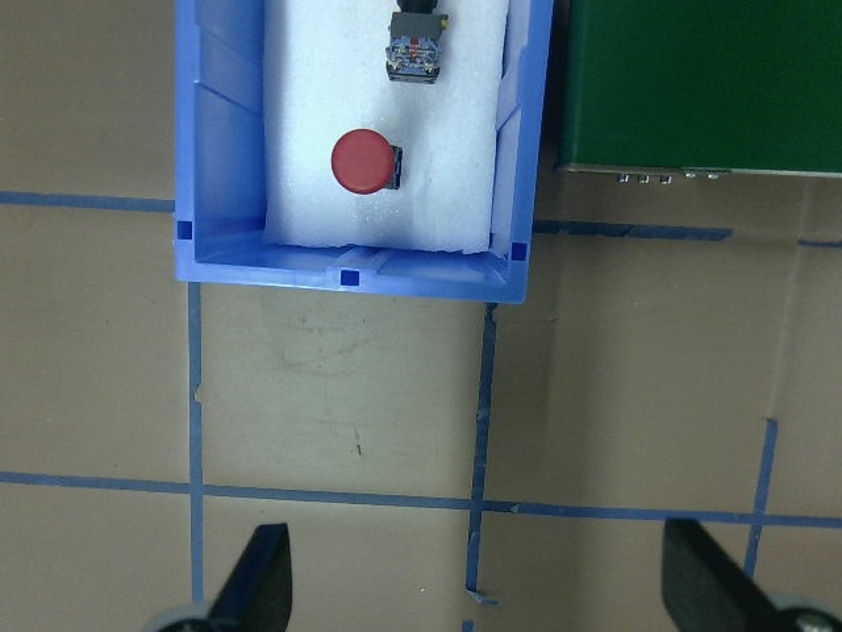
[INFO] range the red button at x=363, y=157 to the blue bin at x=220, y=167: 89 mm
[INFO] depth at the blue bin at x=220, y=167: 373 mm
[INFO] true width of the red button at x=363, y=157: 37 mm
